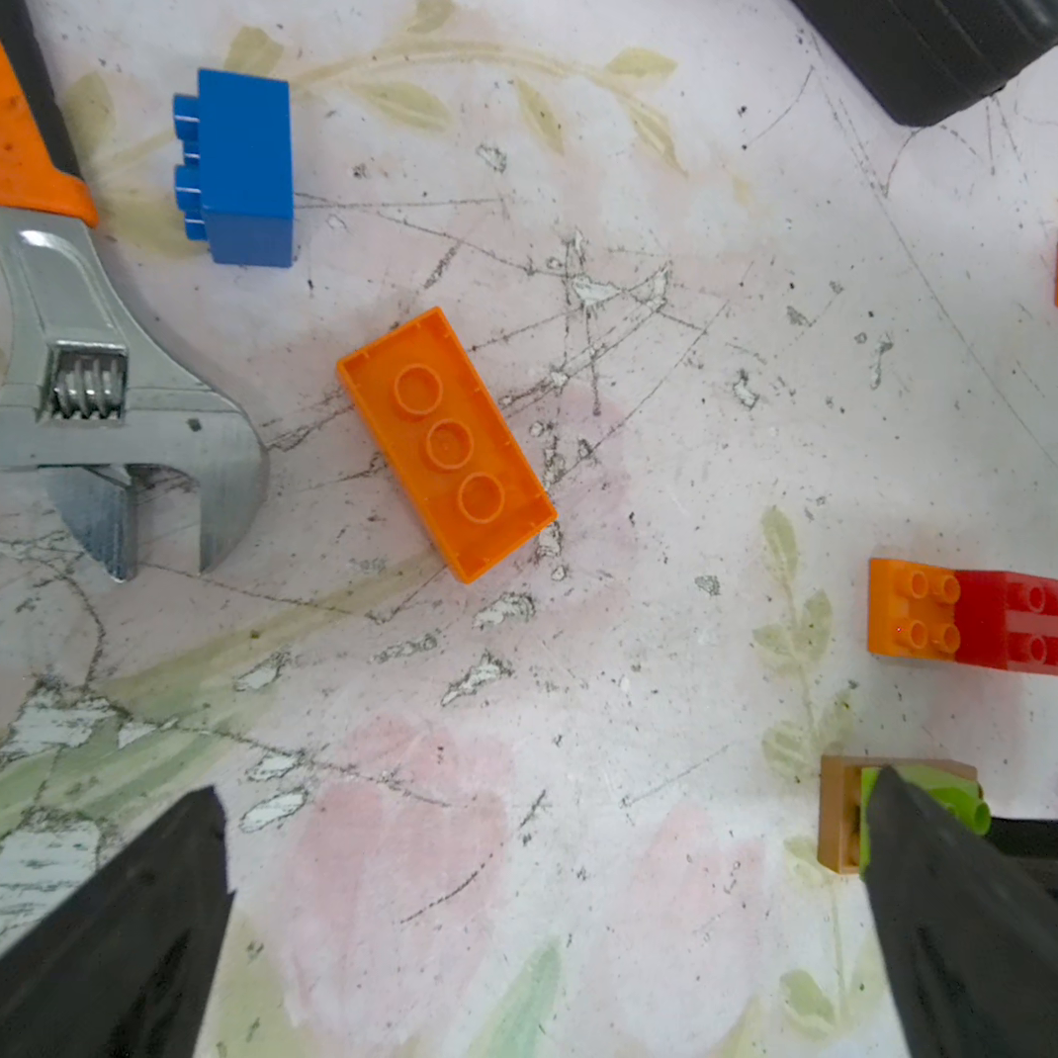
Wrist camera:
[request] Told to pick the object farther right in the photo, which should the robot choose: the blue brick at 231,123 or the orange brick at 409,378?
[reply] the orange brick
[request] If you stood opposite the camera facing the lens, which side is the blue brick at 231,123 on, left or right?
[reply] right
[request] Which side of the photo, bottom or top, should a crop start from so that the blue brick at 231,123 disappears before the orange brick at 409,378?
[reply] top
